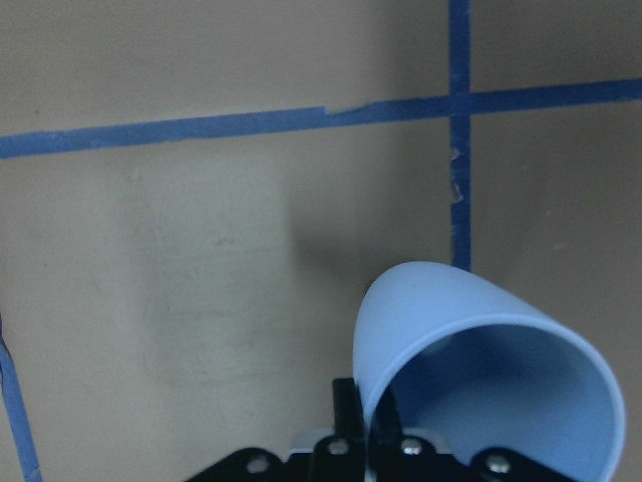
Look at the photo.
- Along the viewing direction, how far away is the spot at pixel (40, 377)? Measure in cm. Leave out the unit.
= 24.5
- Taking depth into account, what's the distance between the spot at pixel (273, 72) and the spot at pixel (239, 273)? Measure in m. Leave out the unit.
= 0.099
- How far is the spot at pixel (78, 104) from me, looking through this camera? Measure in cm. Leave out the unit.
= 21.6
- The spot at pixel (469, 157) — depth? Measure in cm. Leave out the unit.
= 22.7
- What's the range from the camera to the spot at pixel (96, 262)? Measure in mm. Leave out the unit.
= 233
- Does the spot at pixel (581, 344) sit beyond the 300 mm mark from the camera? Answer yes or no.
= No
